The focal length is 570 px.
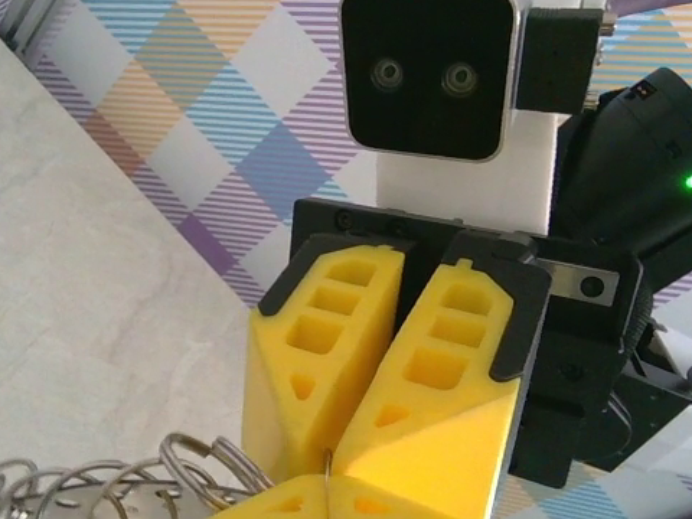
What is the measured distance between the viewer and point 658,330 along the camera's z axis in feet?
0.93

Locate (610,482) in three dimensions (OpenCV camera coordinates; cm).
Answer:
(34.7, 29.3, 73.4)

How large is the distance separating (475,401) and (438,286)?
0.114 ft

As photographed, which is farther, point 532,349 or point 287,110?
point 287,110

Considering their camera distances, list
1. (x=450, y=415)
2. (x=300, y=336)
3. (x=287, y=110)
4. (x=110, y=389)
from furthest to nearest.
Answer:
(x=287, y=110), (x=110, y=389), (x=300, y=336), (x=450, y=415)

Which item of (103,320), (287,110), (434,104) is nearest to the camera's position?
(434,104)

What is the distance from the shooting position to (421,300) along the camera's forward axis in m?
0.12

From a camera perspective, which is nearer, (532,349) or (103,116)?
(532,349)

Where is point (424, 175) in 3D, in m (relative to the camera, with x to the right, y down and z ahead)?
(0.022, -0.024, 0.166)

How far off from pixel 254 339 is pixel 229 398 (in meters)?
0.48

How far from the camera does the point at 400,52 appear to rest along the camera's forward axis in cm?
14.2

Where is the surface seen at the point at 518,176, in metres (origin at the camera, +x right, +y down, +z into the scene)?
(0.046, -0.022, 0.155)

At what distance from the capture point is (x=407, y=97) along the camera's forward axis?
14.8 centimetres

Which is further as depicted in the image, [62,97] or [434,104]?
[62,97]

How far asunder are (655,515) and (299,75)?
718mm

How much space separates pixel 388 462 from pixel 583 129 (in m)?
0.17

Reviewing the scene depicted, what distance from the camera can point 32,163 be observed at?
21.99 inches

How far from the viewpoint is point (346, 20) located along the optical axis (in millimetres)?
143

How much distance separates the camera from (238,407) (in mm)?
572

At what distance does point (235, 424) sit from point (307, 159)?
31.5cm

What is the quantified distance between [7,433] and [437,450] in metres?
0.40

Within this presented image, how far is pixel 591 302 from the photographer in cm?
15.8

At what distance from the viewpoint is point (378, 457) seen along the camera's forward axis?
9.1 cm
